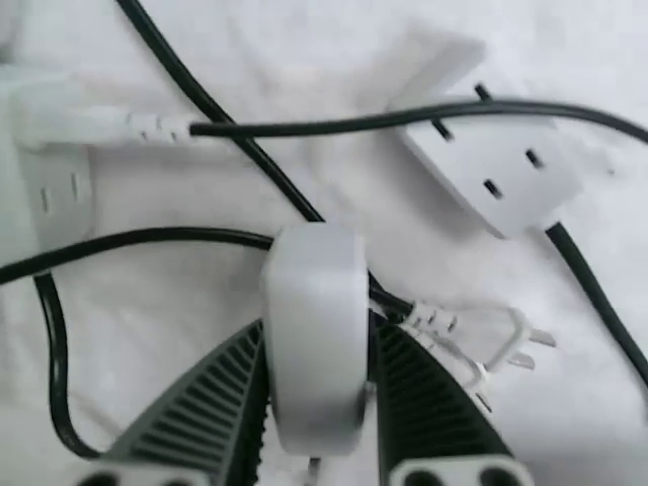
How far is it from the surface at column 177, row 78 over to the surface at column 476, row 269 (inches)? Reply in plain English.
Answer:
The direct distance between the surface at column 177, row 78 and the surface at column 476, row 269 works out to 4.0 inches.
Is it more than 3.6 inches from the camera to the loose two-prong plug at column 495, row 340?
Answer:
Yep
camera to the surface at column 476, row 269 distance pls
In inches, please. Reply in plain English.
Answer:
The surface at column 476, row 269 appears at a camera distance of 5.6 inches.
Along the viewing direction, how far away is the white rounded plug at column 314, row 294 (inches)? Reply in plain English.
Answer:
The white rounded plug at column 314, row 294 is at a depth of 3.9 inches.
Which is closest to the camera between the white outlet socket at column 495, row 161 and the surface at column 462, row 343? Reply in plain English.
Answer:
When the white outlet socket at column 495, row 161 and the surface at column 462, row 343 are compared by distance to the camera, the closer is the white outlet socket at column 495, row 161.
Can you tell me whether the surface at column 204, row 464 or the surface at column 120, row 402 is closer to the camera? Reply in plain English.
Answer:
In the depth comparison of the surface at column 204, row 464 and the surface at column 120, row 402, the closer one is the surface at column 204, row 464.
How far is the surface at column 177, row 78 from where the picture was taken (inches)? Reply in plain English.
Answer:
The distance between the lens and the surface at column 177, row 78 is 4.4 inches.
